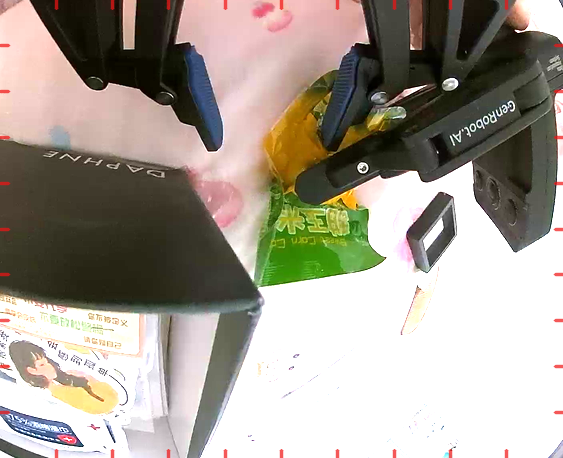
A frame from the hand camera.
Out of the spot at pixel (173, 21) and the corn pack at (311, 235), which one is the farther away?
The corn pack at (311, 235) sits farther back.
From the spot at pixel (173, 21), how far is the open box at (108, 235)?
About 5.8 centimetres apart.
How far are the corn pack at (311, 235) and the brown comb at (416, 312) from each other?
Looks like 24.9 centimetres.
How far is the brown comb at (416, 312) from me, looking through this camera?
I'd estimate 29.4 centimetres.
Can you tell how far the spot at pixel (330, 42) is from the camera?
12.6 centimetres from the camera.
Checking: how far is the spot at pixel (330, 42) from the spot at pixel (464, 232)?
Straight line: 30.9 centimetres.
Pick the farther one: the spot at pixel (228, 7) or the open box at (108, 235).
The spot at pixel (228, 7) is farther.
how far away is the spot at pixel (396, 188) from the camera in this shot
Roughly 19.6 centimetres from the viewpoint.
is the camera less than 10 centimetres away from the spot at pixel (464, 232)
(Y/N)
N
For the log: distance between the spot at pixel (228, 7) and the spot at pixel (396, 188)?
Estimated: 18.7 centimetres.
